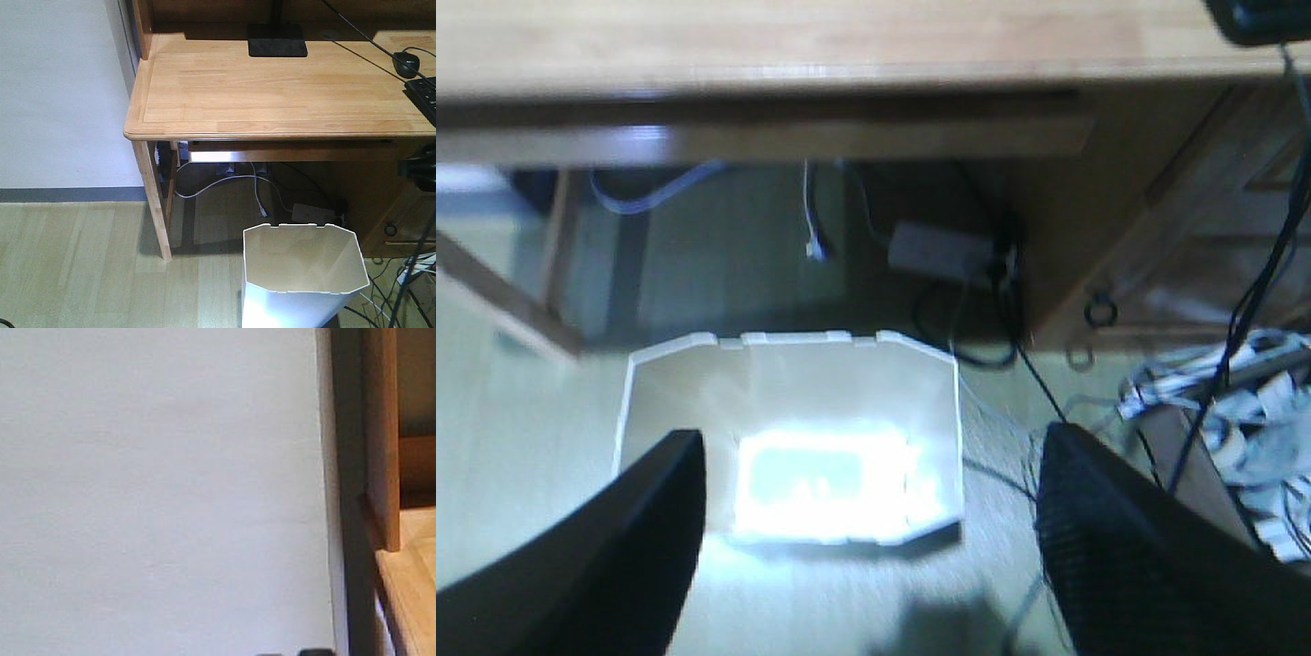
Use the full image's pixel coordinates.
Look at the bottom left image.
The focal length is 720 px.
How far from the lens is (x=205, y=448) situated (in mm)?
775

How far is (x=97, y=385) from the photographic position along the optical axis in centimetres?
76.5

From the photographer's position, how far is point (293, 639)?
0.834m

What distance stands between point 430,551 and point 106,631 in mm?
382

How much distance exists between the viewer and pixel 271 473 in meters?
0.776

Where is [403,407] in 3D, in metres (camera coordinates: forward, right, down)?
(0.999, 0.260, -0.119)

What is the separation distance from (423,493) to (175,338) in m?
0.432

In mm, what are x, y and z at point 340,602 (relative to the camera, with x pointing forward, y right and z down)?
(811, 140, 127)

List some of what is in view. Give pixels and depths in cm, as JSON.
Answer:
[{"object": "white wall", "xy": [73, 464], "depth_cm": 79.4}]

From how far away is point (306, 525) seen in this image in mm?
789

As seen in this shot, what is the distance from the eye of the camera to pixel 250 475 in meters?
0.779

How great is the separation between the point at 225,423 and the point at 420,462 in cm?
35.6

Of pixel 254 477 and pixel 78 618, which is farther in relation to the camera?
pixel 78 618

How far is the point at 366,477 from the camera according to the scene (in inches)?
36.99

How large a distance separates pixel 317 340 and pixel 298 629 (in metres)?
0.328

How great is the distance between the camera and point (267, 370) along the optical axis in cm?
74.2
